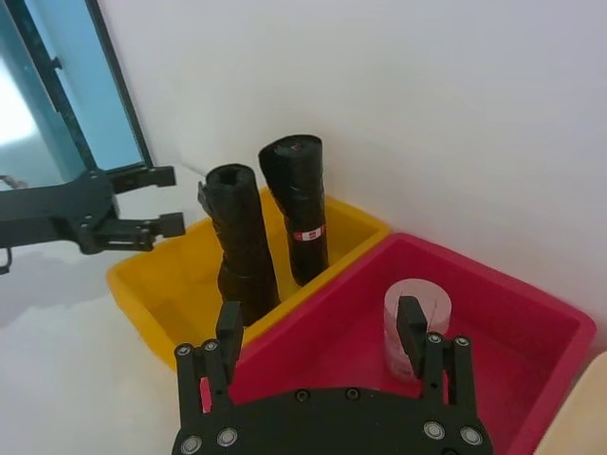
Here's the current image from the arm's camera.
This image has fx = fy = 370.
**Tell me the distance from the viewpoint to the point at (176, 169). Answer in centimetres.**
roughly 73.4 centimetres

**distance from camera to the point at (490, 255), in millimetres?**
roughly 324 millimetres

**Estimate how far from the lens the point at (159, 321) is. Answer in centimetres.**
roughly 40.3 centimetres

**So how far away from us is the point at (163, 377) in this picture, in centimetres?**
roughly 34.8 centimetres

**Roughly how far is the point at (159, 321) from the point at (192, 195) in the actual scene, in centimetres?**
roughly 28.7 centimetres

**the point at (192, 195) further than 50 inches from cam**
no

